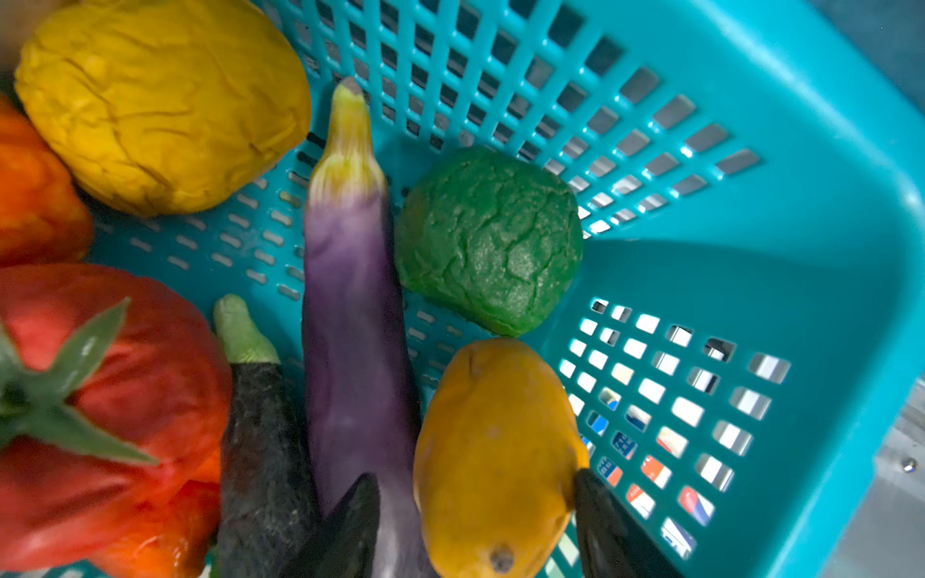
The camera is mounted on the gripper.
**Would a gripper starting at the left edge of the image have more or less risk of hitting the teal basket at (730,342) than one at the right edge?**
less

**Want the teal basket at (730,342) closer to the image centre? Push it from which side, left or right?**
right

